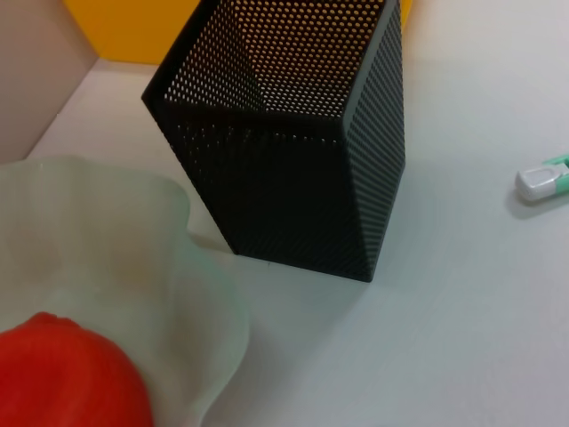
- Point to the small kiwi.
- This photo doesn't show any small kiwi.
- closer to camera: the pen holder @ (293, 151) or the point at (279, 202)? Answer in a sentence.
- The pen holder @ (293, 151) is closer to the camera.
